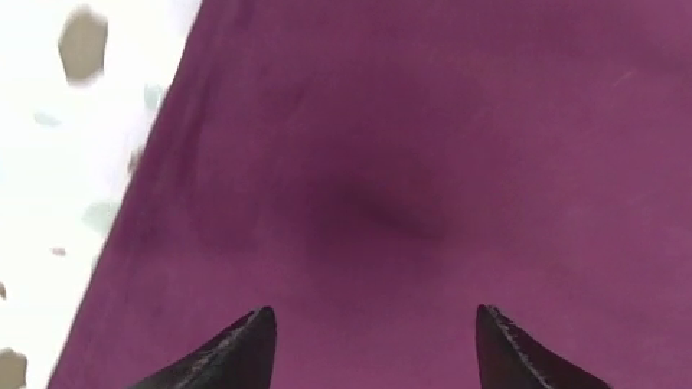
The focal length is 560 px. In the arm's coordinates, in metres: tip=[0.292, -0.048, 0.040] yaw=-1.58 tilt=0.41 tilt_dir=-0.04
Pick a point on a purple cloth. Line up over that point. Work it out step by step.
Purple cloth: at (557, 97)
Where the gripper would land: (378, 257)
Gap right in the image ≈ 0.051 m
Gap up in the image ≈ 0.050 m
Image right, in the arm's axes = (cos(yaw), sin(yaw)) = (cos(-1.58), sin(-1.58)) = (-0.009, -1.000)
Image up, in the arm's axes = (-sin(yaw), cos(yaw)) = (1.000, -0.009)
Move = gap right * image right + gap up * image up = 0.051 * (-0.009, -1.000) + 0.050 * (1.000, -0.009) = (0.050, -0.051) m
Target = tip + move = (0.292, -0.048) + (0.050, -0.051) = (0.342, -0.099) m
Length of the move = sqrt(0.050^2 + (-0.051)^2) = 0.071 m
Already lined up (within 0.02 m)? 0.071 >= 0.02, so no
